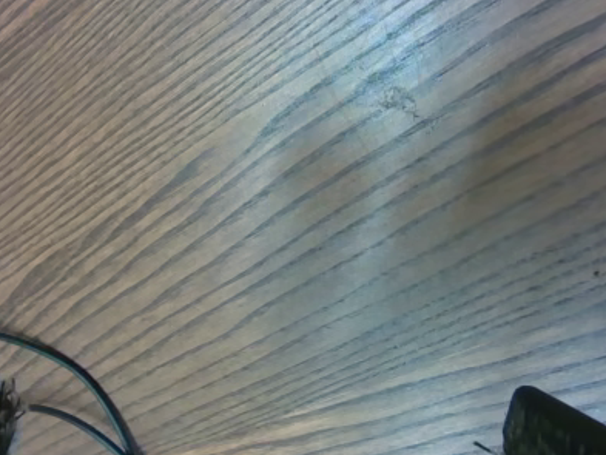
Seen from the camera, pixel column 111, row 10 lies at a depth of 0.198 m.
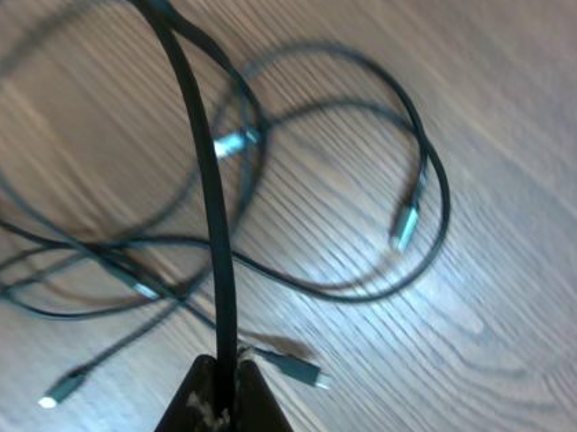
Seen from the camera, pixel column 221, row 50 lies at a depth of 0.292 m.
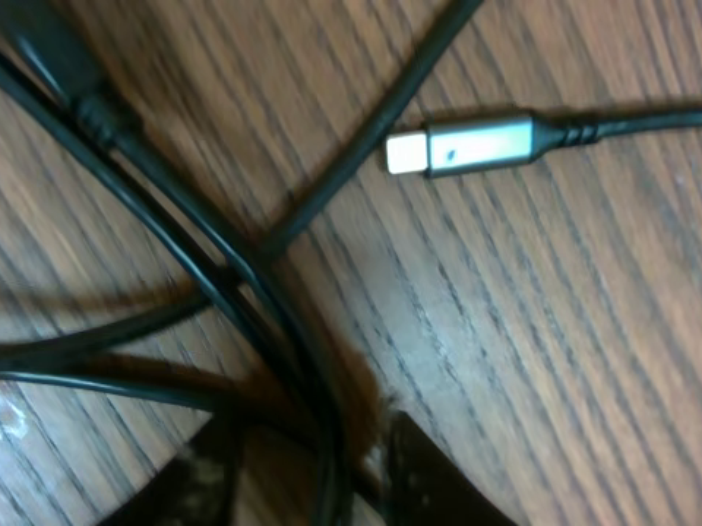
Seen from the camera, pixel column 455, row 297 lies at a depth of 0.105 m.
